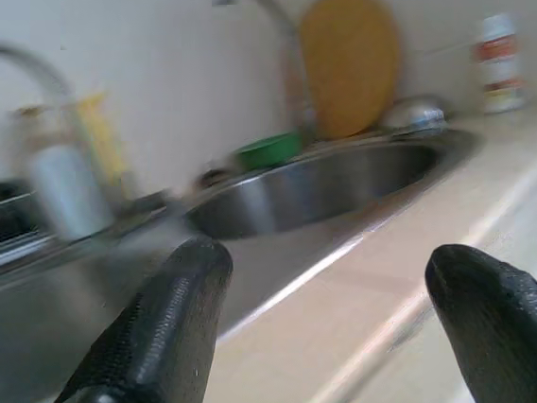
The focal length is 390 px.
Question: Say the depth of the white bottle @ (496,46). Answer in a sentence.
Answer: The z-distance from the camera to the white bottle @ (496,46) is 0.531 meters.

